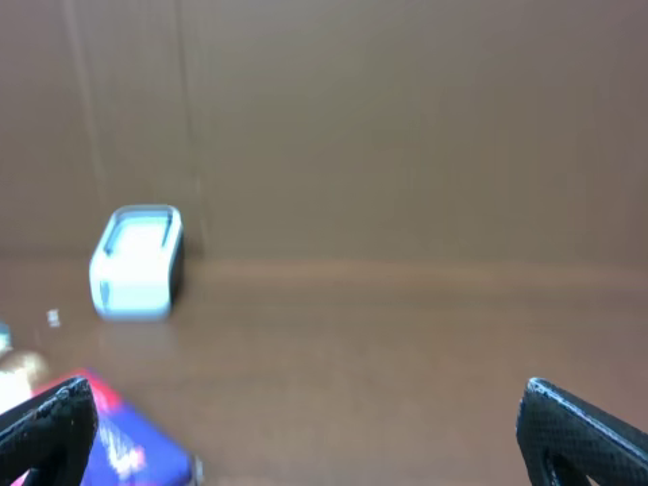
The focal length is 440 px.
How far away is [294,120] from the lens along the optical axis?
0.585 metres

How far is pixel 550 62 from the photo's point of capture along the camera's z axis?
557mm

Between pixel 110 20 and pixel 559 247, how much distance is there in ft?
2.263

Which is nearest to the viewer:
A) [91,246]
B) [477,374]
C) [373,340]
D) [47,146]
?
[477,374]

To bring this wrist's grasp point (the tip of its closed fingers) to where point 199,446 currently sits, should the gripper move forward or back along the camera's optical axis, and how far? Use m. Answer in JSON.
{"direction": "forward", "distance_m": 0.233}

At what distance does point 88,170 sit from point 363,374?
48.0 cm

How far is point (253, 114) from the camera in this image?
58.1cm

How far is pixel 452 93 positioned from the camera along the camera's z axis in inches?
22.50

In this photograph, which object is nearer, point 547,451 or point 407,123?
point 547,451

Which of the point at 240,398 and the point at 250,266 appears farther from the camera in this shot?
the point at 250,266

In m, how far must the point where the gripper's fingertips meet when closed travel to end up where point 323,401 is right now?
0.298

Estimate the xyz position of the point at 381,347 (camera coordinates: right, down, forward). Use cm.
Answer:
(5.8, 10.6, 44.9)

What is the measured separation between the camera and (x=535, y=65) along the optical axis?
558 mm

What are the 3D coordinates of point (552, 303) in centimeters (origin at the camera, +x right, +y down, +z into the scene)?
(27.3, 7.2, 53.4)

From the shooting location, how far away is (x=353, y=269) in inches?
24.41

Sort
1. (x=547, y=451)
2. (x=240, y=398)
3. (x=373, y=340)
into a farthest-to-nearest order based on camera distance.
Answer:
(x=373, y=340)
(x=240, y=398)
(x=547, y=451)

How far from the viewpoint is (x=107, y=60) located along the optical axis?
554 mm

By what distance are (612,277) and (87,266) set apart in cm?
73.0

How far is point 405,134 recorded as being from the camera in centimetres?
59.1

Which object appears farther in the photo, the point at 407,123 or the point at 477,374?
the point at 407,123

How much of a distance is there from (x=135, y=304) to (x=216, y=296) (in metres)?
0.096

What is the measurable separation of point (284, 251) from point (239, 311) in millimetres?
162

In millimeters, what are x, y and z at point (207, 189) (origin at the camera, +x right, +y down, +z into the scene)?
(-168, -76, 620)

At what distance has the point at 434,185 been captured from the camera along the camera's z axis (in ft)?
2.028

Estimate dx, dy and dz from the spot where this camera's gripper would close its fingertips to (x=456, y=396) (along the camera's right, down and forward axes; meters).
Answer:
(0.119, 0.098, 0.288)

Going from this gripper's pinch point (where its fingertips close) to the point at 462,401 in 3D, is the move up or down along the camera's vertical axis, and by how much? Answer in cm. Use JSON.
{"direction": "down", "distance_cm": 10.0}

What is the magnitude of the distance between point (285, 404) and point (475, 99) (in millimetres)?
445
